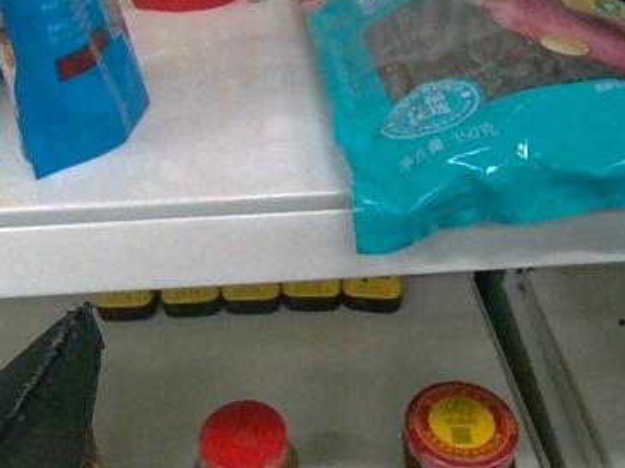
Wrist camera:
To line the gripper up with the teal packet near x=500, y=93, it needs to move 6.6 centimetres right.
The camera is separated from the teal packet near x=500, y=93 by 27.5 centimetres.
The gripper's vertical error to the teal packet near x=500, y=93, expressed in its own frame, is 3.9 centimetres down.
